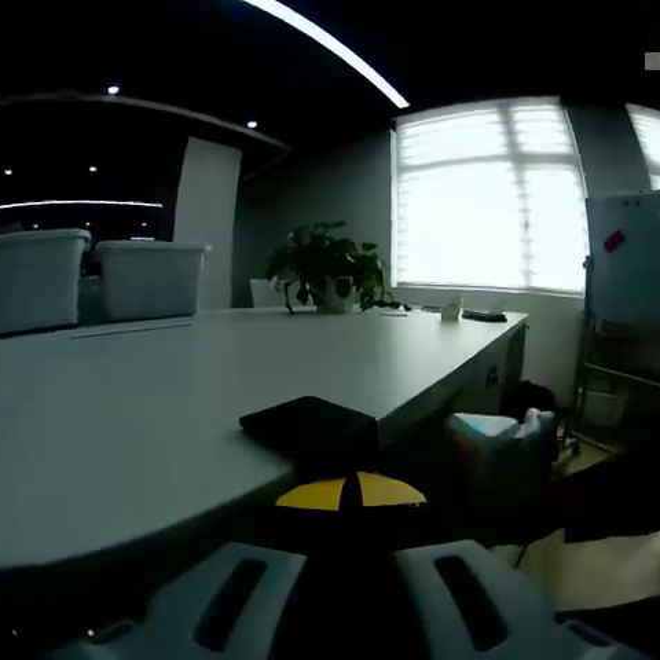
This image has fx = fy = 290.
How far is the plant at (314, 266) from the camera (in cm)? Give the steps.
Real size ≈ 38.9 cm
Opposite edges: (268, 269), (381, 264)
Size in pixels = √((381 − 268)² + (269 − 264)²) = 113 px
Depth = focal length × real size ÷ size in pixels = 290 × 38.9 ÷ 113 = 99.8 cm
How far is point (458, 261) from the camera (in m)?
2.22
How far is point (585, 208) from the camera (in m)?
1.48
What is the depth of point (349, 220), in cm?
283.0
